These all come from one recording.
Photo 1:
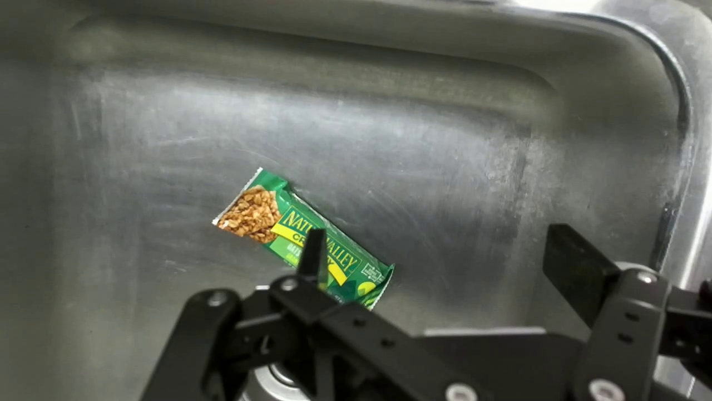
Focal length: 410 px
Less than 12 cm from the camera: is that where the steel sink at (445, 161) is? no
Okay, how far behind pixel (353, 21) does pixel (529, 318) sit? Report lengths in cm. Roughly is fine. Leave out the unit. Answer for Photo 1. 10
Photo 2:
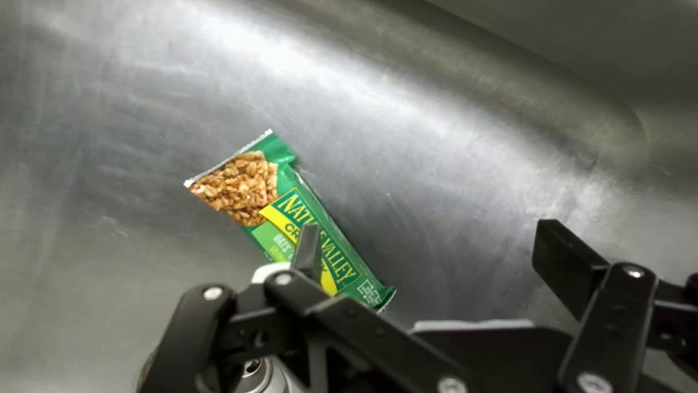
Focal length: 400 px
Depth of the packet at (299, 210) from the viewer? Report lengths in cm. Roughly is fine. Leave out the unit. 22
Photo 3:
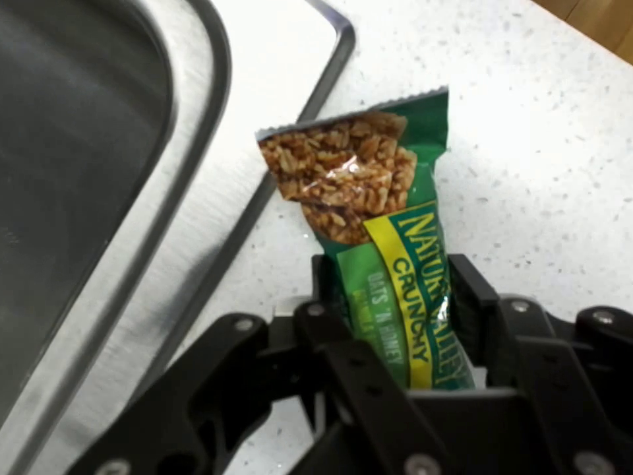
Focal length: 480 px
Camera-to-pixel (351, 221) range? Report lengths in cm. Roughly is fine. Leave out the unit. 15
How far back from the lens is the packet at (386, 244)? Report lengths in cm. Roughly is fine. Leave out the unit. 15
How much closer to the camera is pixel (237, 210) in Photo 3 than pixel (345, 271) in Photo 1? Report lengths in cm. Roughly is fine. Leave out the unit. 10
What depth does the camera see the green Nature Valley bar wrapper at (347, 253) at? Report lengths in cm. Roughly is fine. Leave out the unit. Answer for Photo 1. 30
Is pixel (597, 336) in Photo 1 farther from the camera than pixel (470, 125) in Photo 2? no
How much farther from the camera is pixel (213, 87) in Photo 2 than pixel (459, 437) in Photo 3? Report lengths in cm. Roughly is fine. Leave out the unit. 14
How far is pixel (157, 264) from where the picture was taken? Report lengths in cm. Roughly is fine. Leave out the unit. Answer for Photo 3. 20
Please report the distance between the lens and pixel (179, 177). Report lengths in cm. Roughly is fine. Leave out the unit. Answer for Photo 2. 24
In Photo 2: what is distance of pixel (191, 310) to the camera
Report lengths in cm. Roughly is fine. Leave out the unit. 10
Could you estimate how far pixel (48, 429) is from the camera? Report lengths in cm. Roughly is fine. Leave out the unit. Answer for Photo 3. 22
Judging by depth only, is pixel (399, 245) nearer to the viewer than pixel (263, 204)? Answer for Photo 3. yes
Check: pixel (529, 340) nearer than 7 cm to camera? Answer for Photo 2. no
